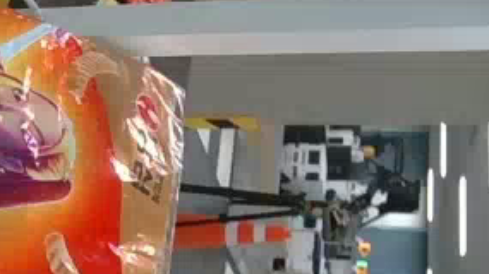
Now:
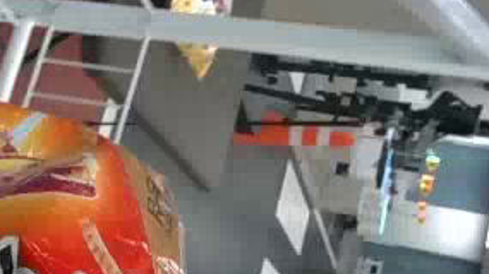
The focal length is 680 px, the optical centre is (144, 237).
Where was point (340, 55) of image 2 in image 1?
[363, 35]
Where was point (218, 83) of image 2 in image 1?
hidden
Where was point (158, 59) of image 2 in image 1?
hidden
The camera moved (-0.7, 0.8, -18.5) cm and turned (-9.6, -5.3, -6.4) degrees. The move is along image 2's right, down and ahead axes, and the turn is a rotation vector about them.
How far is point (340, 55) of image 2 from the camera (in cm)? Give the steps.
Same point in image 1: (363, 35)
Lens distortion: small
Without the rotation = (363, 35) rotated by (9.6, 5.3, 6.4) degrees = (483, -74)
Shift in x = 483 − 340 = 143 px
Pixels from centre = 483 − 144 = 339 px
Depth = (focal length × move right − pixels from centre × move ahead) ÷ shift = (680 × (-0.7) − 339 × (-18.5)) ÷ 143 = (-476 − (-6271.5)) ÷ 143 = 5795.5 ÷ 143 = 40.5 cm
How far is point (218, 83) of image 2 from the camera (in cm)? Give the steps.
Same point in image 1: hidden, so can't triangulate
Depth by eye ≈ 149.1 cm
